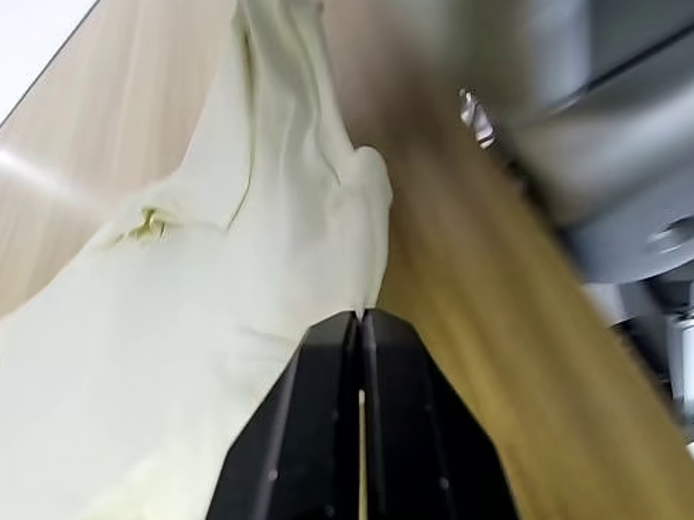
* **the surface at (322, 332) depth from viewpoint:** 8 centimeters
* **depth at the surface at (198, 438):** 17 centimeters
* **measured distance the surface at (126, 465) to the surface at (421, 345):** 17 centimeters
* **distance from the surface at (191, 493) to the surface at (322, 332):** 12 centimeters
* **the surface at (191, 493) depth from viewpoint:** 16 centimeters
